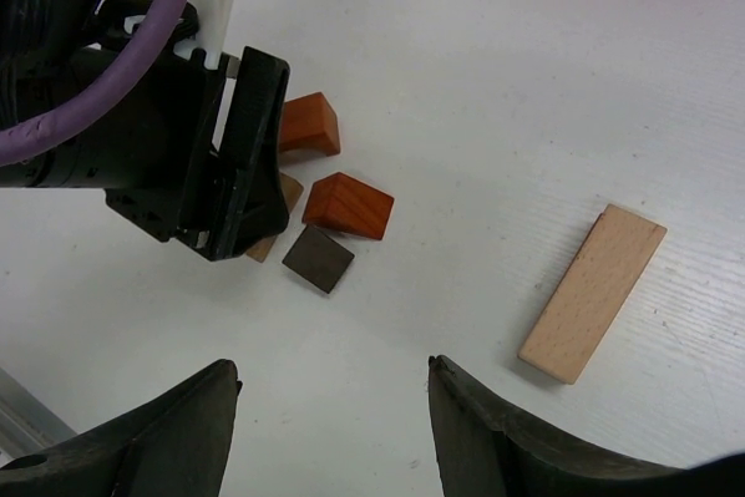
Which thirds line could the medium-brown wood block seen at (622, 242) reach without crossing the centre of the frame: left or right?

Right.

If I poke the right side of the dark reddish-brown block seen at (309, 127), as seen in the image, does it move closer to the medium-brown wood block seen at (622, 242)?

No.

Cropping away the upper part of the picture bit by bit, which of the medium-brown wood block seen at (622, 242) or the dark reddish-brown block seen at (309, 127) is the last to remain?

The medium-brown wood block.

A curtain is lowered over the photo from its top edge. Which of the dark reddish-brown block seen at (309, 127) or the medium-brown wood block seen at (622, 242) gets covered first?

The dark reddish-brown block.

